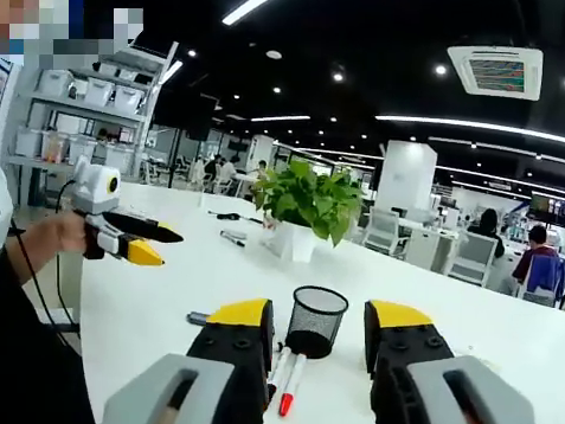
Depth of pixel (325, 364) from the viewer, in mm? Somewhere near 343 mm.
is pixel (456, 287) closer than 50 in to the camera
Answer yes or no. yes
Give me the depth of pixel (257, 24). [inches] Approximately 97.8 in.
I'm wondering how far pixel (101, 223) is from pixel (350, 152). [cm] My estimate is 515.8 cm.
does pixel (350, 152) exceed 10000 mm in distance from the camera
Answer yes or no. no
